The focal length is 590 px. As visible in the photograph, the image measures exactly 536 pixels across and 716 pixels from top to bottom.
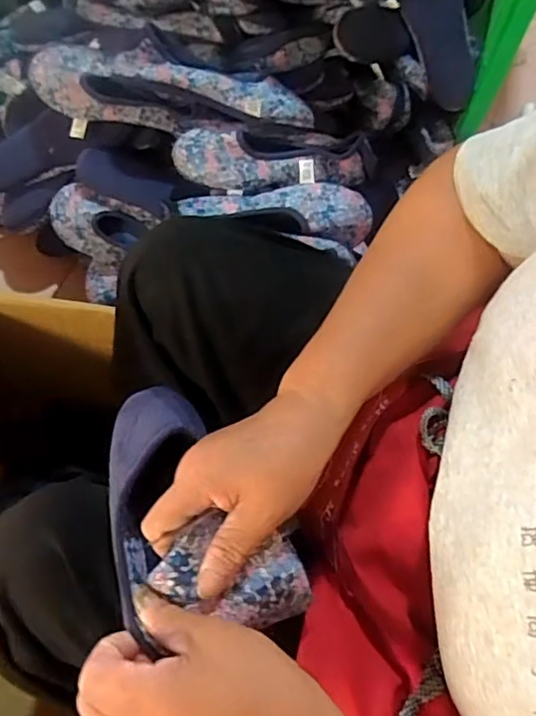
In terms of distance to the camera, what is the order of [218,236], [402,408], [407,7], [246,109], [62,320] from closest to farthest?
[402,408] < [218,236] < [62,320] < [246,109] < [407,7]

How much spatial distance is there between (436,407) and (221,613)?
198 mm

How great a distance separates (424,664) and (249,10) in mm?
897

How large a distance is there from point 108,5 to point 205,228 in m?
0.619

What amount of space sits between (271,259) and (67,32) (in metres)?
0.675

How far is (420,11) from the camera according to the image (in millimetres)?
937

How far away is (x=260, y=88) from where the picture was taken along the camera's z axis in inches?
30.75

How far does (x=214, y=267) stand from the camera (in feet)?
1.658

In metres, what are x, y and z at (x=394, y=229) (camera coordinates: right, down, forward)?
(0.086, -0.088, 0.410)

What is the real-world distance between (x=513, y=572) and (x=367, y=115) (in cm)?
79.9

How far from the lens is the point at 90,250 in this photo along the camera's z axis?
0.863 m

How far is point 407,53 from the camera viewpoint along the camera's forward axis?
943mm

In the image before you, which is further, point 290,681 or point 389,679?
point 389,679

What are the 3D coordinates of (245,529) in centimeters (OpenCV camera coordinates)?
(-1.3, 9.6, 33.6)

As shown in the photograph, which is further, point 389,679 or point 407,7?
point 407,7

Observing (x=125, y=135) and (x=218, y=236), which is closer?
(x=218, y=236)

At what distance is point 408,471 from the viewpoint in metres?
0.395

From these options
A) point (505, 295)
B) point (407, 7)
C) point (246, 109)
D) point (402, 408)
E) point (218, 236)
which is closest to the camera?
point (505, 295)

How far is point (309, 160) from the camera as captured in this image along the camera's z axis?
782 millimetres

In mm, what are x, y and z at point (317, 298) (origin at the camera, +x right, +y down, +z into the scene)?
(43, -52, 519)

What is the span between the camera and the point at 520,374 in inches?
12.64

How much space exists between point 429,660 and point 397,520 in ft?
0.271

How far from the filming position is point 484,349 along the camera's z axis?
0.365 meters
